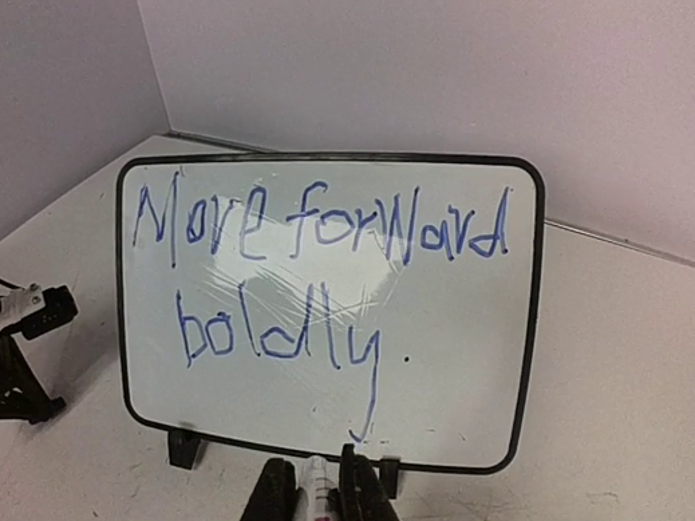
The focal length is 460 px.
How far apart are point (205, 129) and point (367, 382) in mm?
690

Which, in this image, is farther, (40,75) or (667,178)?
(40,75)

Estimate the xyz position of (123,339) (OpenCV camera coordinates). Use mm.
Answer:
(-175, 63, 329)

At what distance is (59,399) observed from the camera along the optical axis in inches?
14.78

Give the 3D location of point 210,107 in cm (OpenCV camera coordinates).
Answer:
(-24.9, -28.1, 79.0)

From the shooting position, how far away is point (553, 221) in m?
0.565

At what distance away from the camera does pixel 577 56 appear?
0.427 meters

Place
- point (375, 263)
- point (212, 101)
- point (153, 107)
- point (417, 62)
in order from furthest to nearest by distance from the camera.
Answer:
point (153, 107) → point (212, 101) → point (417, 62) → point (375, 263)

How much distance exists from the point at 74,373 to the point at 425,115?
52.0 centimetres

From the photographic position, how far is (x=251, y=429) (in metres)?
0.318

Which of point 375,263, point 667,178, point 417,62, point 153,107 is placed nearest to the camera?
point 375,263

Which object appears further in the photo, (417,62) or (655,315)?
(417,62)

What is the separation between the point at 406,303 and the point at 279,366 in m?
0.097

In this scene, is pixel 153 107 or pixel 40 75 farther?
pixel 153 107

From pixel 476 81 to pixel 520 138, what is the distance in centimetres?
8.8

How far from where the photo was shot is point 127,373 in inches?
13.05

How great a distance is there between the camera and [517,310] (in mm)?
277

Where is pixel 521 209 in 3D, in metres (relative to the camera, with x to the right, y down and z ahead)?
(0.108, -0.031, 0.270)

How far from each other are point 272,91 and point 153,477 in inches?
22.58

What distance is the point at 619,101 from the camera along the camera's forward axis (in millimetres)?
430

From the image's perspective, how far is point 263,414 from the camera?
0.315m

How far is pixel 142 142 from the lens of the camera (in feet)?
2.760

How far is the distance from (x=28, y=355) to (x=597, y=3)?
725 mm
